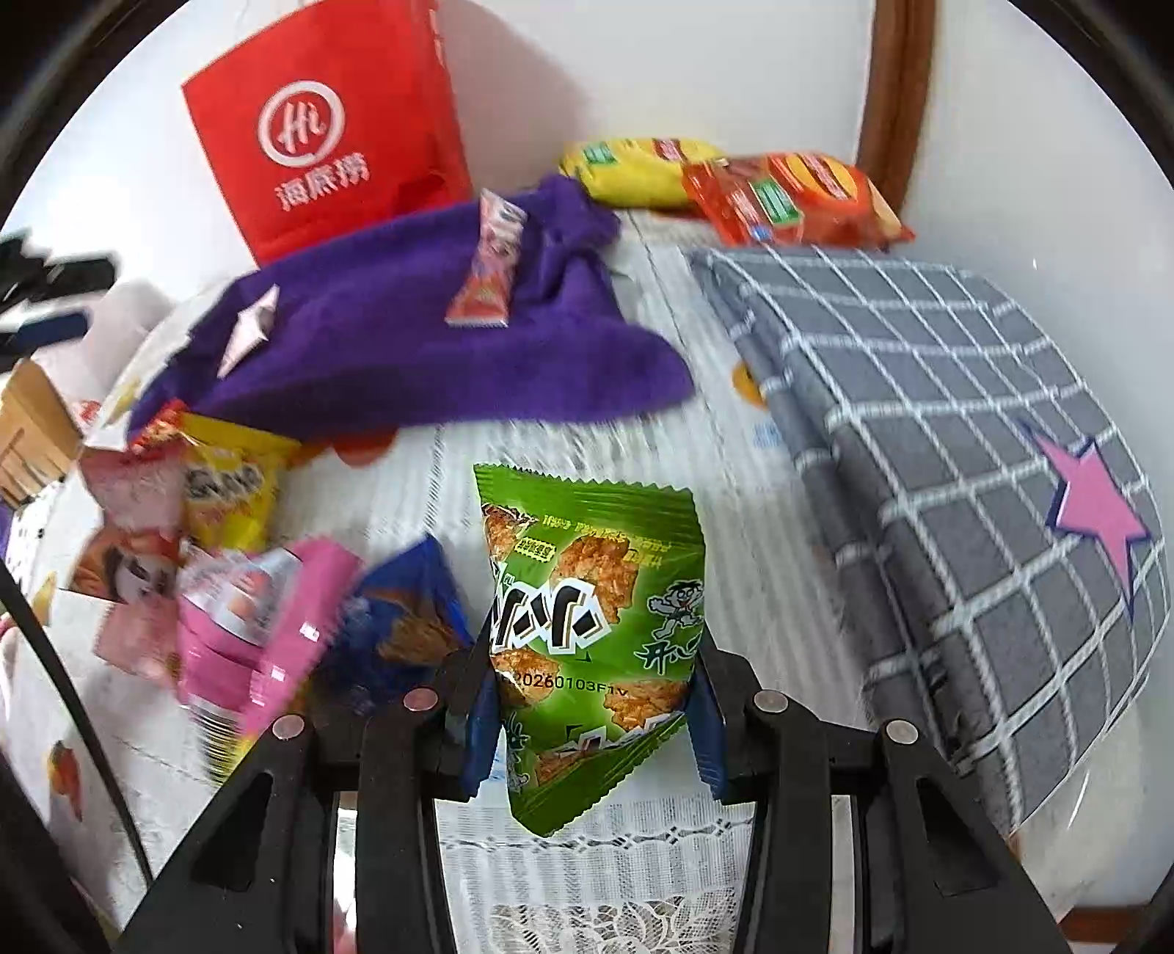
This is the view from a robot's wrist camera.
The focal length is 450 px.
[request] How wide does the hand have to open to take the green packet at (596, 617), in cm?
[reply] It measures about 4.3 centimetres.
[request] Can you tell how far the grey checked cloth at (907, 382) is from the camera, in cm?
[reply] Its depth is about 16.7 centimetres.
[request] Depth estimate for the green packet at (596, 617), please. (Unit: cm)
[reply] 8.3 centimetres, roughly.
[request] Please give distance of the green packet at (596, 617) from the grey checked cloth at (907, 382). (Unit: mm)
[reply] roughly 183 millimetres
